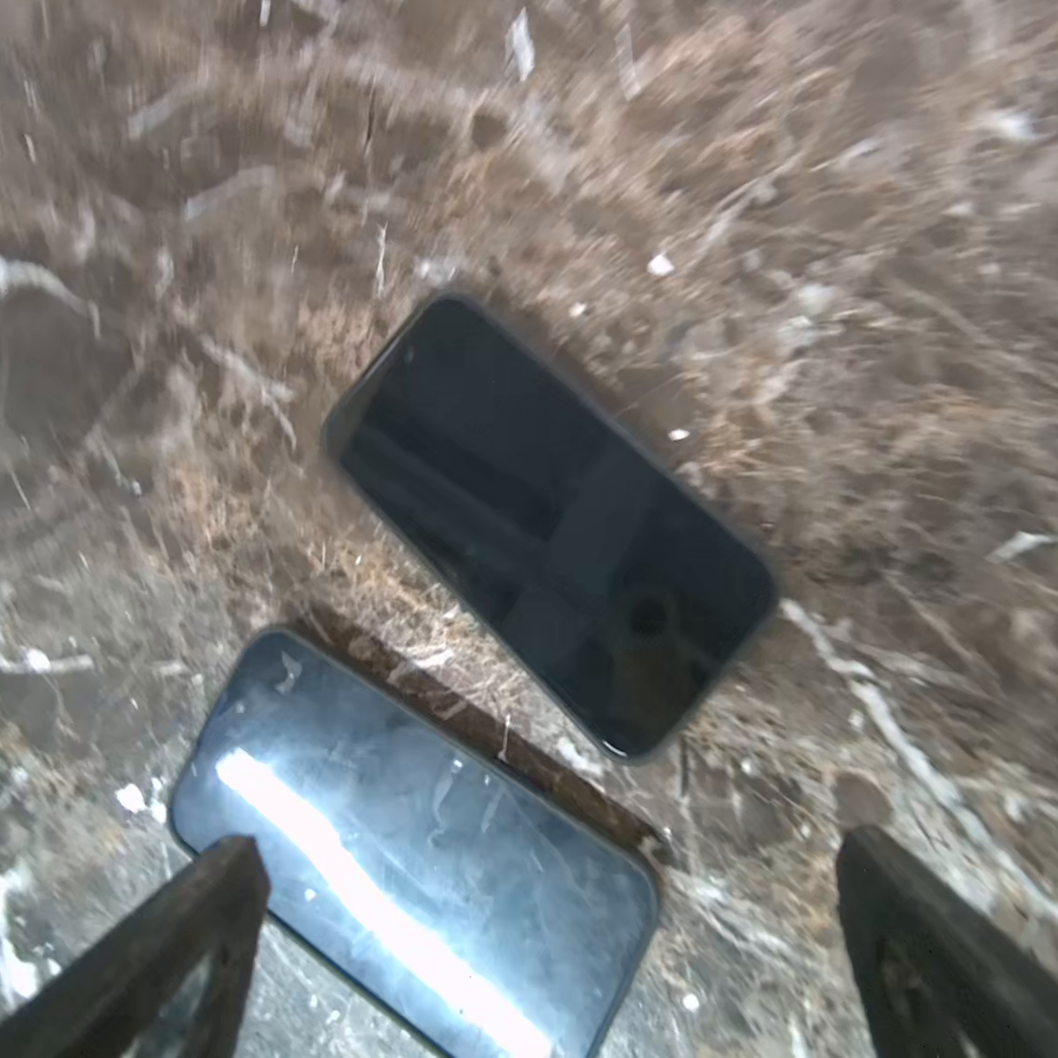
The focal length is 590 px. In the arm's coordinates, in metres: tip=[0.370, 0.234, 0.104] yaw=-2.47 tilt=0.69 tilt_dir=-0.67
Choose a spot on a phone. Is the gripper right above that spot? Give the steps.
Phone: pixel (606, 575)
Going straight down, the gripper lands at: (597, 761)
Error right in the image ≈ 0.005 m
Error up in the image ≈ 0.052 m
Image right, in the arm's axes = (cos(yaw), sin(yaw)) = (cos(-2.47), sin(-2.47)) = (-0.783, -0.622)
Image up, in the arm's axes = (-sin(yaw), cos(yaw)) = (0.622, -0.783)
Move = error right × image right + error up × image up = 0.005 × (-0.783, -0.622) + 0.052 × (0.622, -0.783) = (0.028, -0.044) m
Goal = tip + move = (0.370, 0.234) + (0.028, -0.044) = (0.398, 0.190) m
Length of the move = √(0.028² + (-0.044)²) = 0.052 m
Lined up (within 0.02 m)? 0.052 ≥ 0.02, so no
